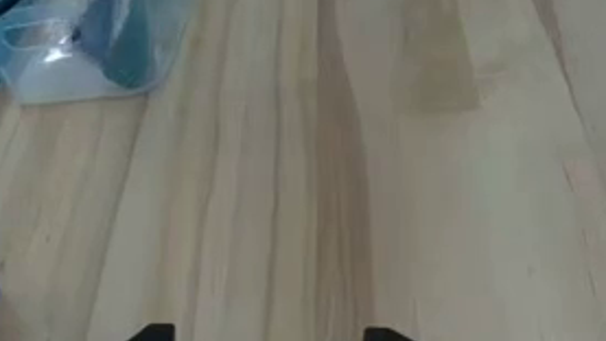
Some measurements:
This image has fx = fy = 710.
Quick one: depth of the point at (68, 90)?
48.6 centimeters
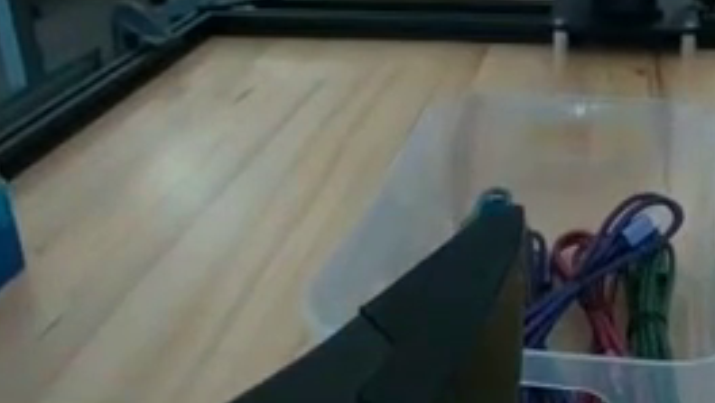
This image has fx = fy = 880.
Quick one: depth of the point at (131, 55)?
71.1 centimeters
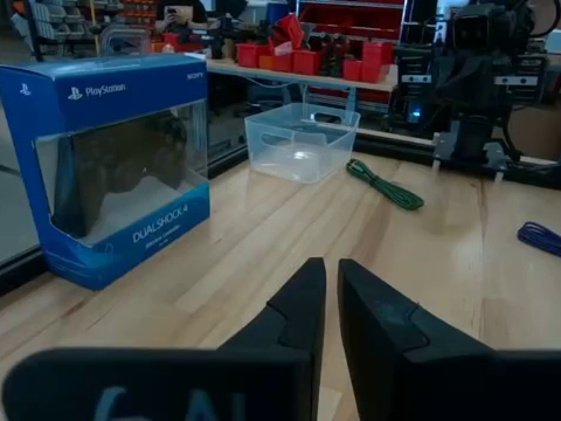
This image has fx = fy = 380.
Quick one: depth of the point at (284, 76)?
220.2 centimeters
